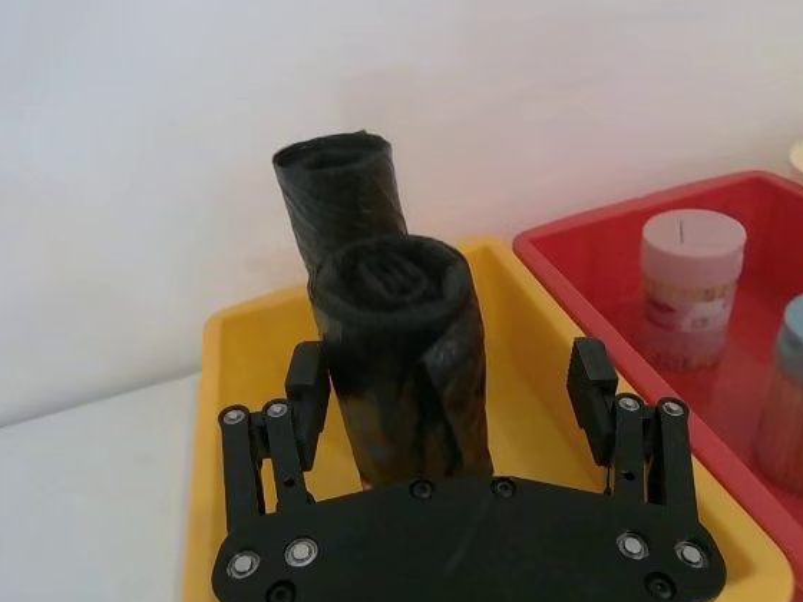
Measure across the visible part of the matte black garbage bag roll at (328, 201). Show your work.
Actual size ≈ 4.6 cm
Opposite edges: (288, 214), (395, 182)
Apparent size = √((395 − 288)² + (214 − 182)²) = 112 px
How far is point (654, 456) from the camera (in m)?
0.147
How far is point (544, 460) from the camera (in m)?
0.301
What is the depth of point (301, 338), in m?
0.362
